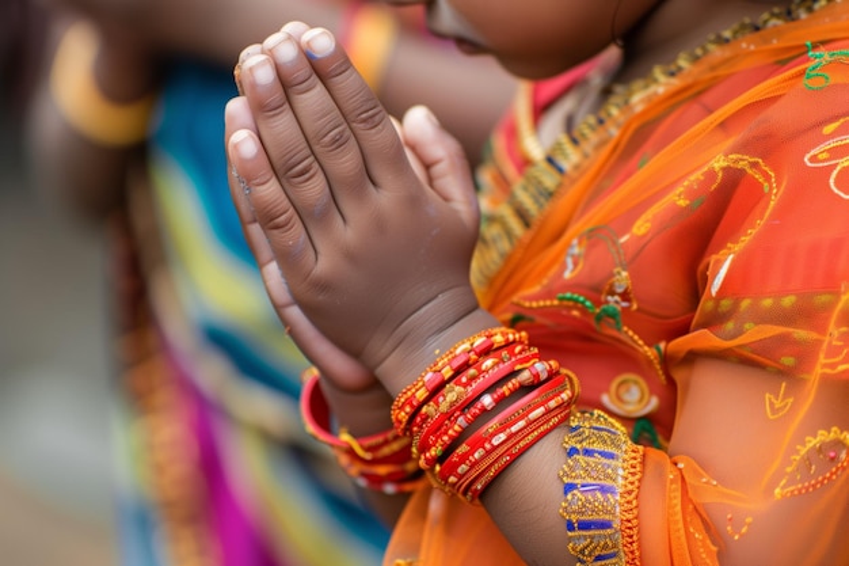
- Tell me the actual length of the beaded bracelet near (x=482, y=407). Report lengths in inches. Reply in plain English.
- My estimate is 2.0 inches.
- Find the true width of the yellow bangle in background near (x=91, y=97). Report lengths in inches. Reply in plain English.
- About 2.5 inches.
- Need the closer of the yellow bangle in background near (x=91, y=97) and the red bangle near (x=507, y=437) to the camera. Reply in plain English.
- The red bangle is nearer.
